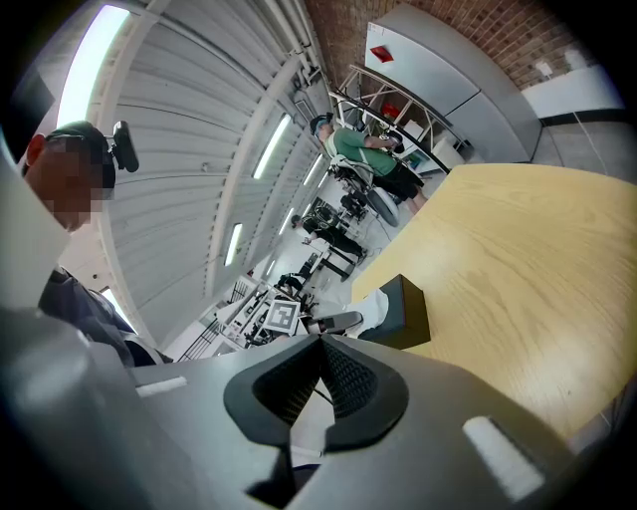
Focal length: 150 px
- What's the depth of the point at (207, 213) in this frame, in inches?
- 87.6 inches
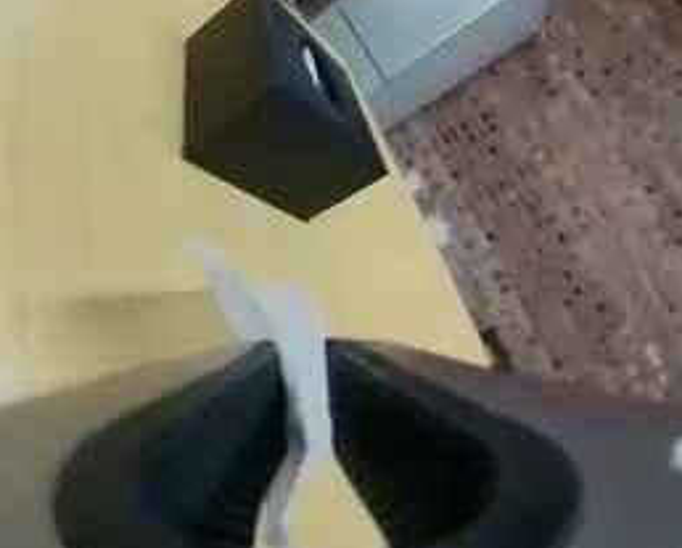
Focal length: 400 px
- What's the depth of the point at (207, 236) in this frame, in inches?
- 7.6 inches
